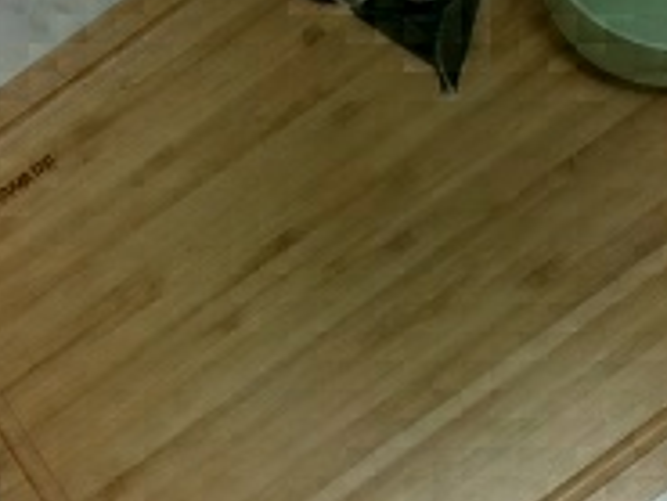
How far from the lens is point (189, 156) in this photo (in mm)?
476

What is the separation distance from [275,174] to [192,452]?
119 millimetres

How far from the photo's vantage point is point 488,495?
429mm

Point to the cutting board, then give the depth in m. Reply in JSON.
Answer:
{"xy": [438, 358], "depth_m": 0.442}

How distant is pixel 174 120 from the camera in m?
0.48

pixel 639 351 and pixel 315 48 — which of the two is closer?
pixel 639 351

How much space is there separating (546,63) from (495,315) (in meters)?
0.11

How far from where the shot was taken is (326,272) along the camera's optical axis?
45.4 centimetres

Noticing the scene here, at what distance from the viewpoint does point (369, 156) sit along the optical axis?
46.4 centimetres

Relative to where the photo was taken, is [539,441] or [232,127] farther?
[232,127]

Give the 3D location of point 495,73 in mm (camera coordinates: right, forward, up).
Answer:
(68, 464, 74)

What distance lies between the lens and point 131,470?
446 millimetres

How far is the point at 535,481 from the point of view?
42.8cm

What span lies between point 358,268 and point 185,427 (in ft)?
0.31

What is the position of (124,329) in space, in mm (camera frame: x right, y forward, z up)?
(-85, 460, -33)

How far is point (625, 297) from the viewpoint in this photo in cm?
43.8

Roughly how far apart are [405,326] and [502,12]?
0.457 ft
